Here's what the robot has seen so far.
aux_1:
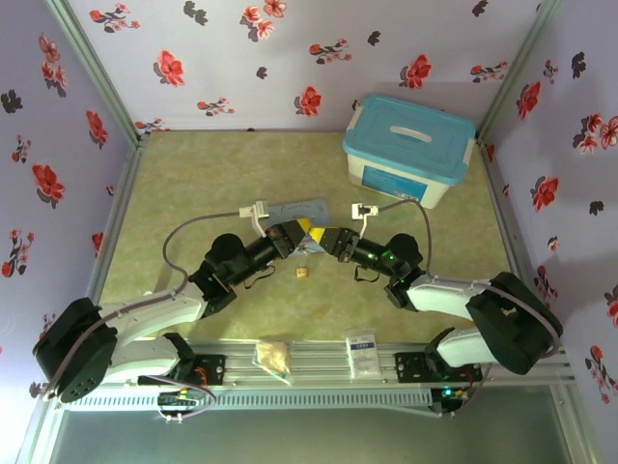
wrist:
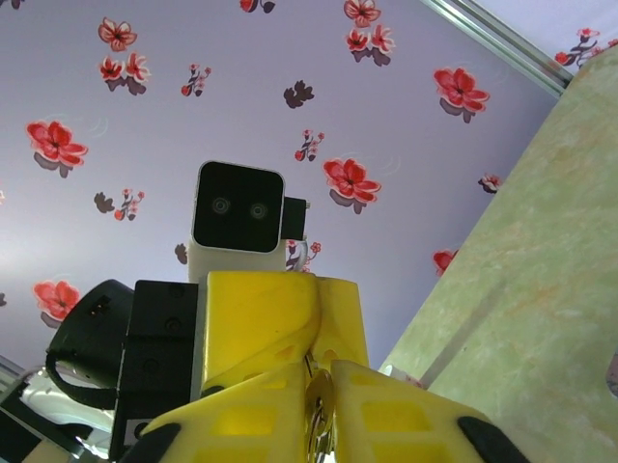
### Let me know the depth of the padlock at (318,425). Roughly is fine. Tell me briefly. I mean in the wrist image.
Estimated at 3 in.

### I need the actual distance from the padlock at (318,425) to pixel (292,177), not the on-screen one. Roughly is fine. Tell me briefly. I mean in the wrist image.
Somewhere around 26 in.

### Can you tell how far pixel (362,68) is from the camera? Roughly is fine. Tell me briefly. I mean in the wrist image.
About 28 in from the camera.

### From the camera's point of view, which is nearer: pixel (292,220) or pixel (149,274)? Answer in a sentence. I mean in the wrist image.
Pixel (292,220) is the nearer one.

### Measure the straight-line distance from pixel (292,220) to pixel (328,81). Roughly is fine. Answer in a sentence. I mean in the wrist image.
My estimate is 23 in.

